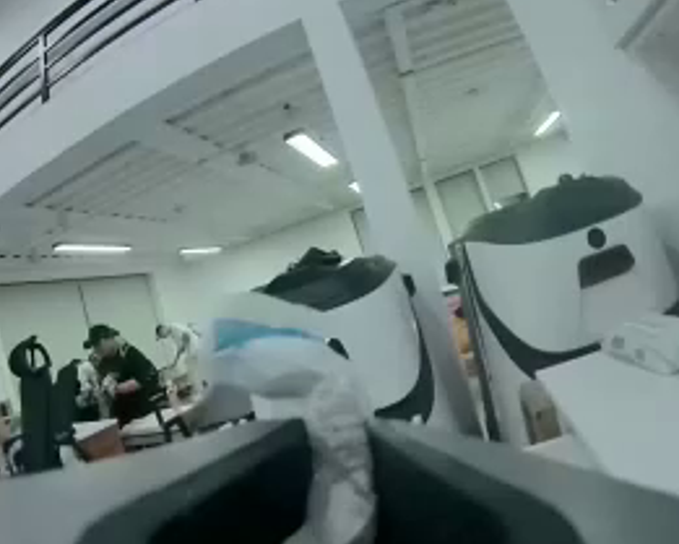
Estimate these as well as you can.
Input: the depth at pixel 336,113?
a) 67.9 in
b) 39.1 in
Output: a)
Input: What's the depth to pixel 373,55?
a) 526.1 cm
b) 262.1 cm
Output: b)
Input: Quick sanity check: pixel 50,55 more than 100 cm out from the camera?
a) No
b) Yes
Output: b)
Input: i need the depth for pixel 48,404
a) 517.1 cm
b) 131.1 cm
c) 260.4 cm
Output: b)
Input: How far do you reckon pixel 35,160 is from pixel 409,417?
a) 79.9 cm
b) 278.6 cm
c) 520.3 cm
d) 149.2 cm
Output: b)
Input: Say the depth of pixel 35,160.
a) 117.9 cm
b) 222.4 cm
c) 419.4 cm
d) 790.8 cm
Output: b)
